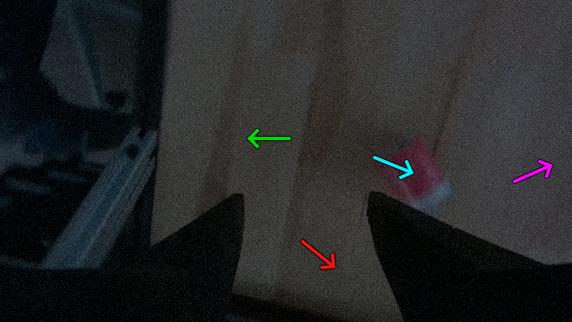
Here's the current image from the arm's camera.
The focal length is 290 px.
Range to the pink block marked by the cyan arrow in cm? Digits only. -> 15.5
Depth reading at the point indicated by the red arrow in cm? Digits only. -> 20.0
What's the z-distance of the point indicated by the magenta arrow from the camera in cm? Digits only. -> 17.1
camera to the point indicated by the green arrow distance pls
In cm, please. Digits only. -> 19.3
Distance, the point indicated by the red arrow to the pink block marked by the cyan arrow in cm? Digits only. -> 8.7
